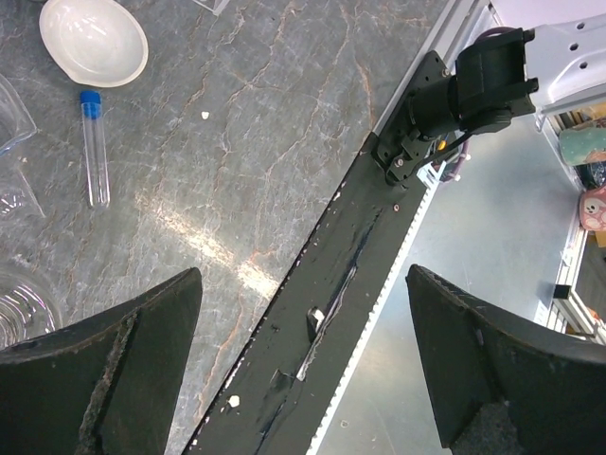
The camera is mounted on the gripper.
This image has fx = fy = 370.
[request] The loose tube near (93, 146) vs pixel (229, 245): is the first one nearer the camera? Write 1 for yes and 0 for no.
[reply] 1
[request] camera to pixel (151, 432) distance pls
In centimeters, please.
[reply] 10.2 cm
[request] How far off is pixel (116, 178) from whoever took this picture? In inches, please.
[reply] 11.0 in
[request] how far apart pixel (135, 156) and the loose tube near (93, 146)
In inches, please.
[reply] 1.2 in
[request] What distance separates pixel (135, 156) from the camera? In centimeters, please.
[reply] 28.8 cm
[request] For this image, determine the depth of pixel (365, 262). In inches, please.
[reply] 16.5 in
